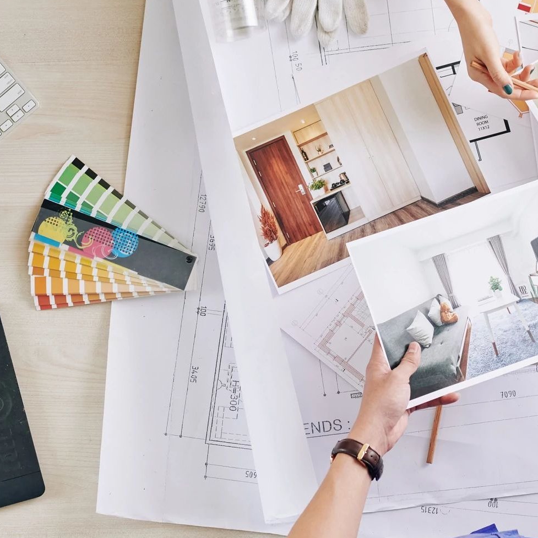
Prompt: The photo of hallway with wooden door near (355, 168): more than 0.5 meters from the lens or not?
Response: Yes.

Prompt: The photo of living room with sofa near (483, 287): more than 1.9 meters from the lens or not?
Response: No.

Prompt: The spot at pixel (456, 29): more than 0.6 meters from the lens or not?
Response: Yes.

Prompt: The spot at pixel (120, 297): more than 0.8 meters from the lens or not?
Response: Yes.

